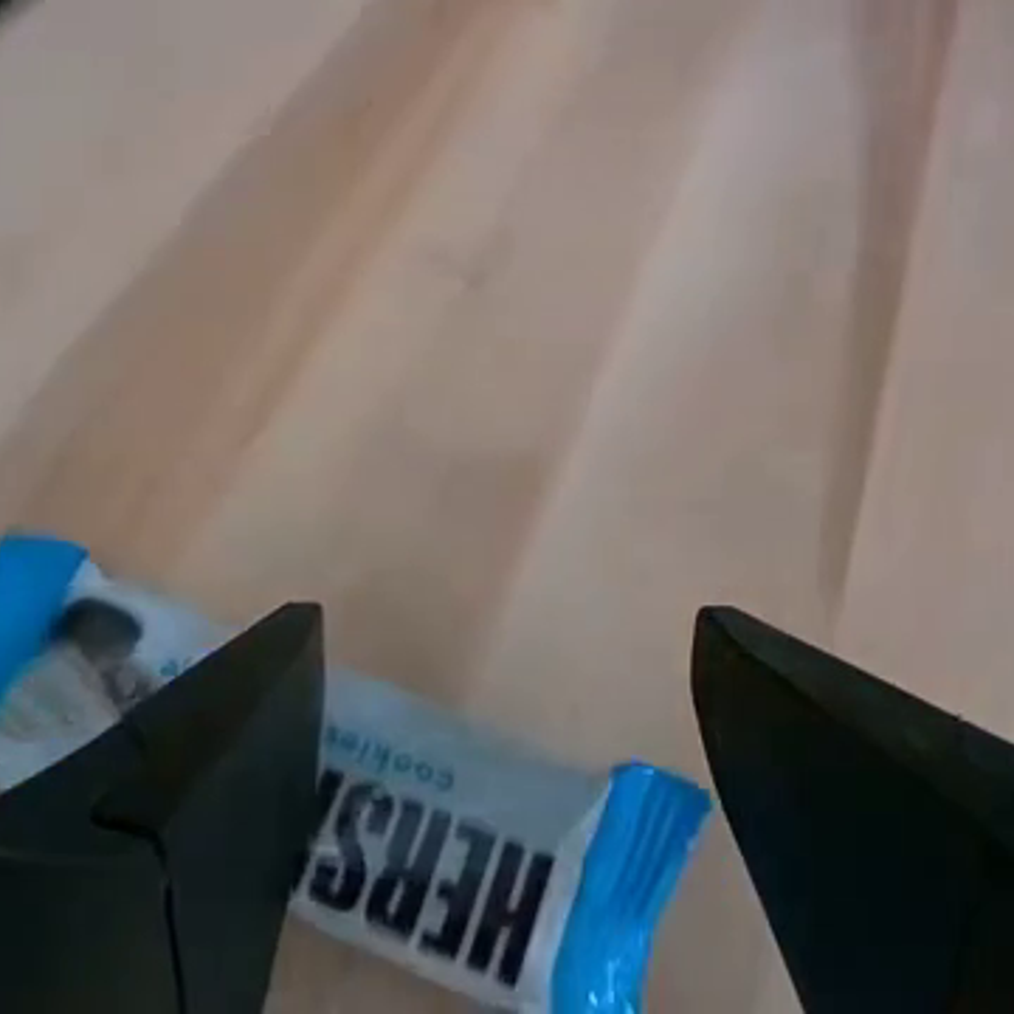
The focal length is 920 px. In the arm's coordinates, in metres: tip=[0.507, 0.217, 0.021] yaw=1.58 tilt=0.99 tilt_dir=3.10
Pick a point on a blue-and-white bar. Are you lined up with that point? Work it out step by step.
Blue-and-white bar: pixel (429, 857)
Spot straight below the gripper: (515, 708)
Gap right in the image ~ -0.012 m
Gap up in the image ~ -0.022 m
Image right, in the arm's axes = (cos(yaw), sin(yaw)) = (cos(1.58), sin(1.58)) = (-0.009, 1.000)
Image up, in the arm's axes = (-sin(yaw), cos(yaw)) = (-1.000, -0.009)
Move = gap right * image right + gap up * image up = -0.012 * (-0.009, 1.000) + (-0.022) * (-1.000, -0.009) = (0.022, -0.012) m
New position = tip + move = (0.507, 0.217) + (0.022, -0.012) = (0.529, 0.205) m
Length of the move = sqrt(0.022**2 + (-0.012)**2) = 0.025 m
Lined up (within 0.02 m)? 0.025 >= 0.02, so no
